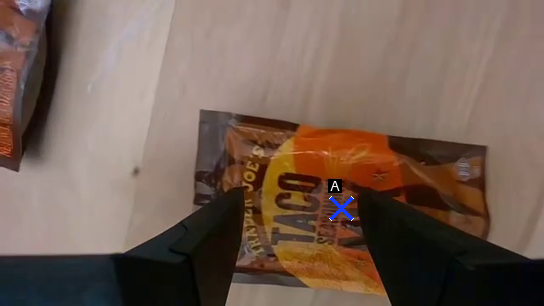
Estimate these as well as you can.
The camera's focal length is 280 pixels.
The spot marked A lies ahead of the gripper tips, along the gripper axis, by 0.5 cm.
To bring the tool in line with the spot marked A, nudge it right.
